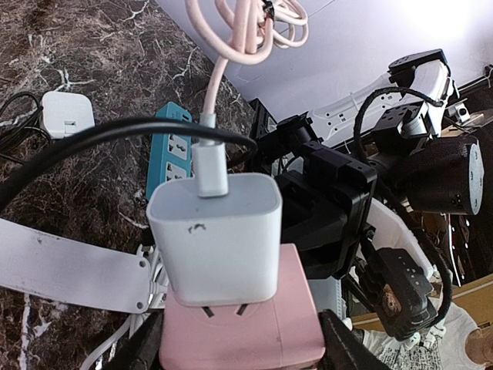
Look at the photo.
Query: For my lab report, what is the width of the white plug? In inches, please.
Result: about 1.5 in
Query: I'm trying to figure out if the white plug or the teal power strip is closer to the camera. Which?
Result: the white plug
